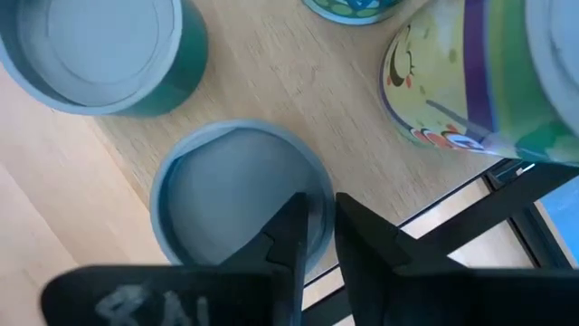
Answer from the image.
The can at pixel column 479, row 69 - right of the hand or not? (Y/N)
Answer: Y
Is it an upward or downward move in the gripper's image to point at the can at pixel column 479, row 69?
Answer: up
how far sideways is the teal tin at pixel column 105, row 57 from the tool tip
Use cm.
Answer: left by 7.5 centimetres
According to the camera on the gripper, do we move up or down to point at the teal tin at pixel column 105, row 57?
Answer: up
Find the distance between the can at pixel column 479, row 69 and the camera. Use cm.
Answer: 6.2 centimetres
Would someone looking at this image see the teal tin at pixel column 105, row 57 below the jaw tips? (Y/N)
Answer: N
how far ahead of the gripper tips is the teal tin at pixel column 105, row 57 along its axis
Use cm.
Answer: 1.2 centimetres
